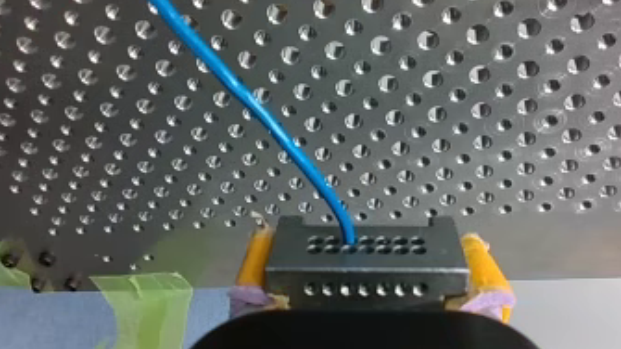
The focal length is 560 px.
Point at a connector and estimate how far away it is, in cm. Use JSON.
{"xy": [364, 279], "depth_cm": 11.2}
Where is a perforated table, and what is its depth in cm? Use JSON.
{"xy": [538, 69], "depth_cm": 23.9}
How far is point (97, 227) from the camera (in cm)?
35.1
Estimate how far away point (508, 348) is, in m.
0.079
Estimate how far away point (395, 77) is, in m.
0.248
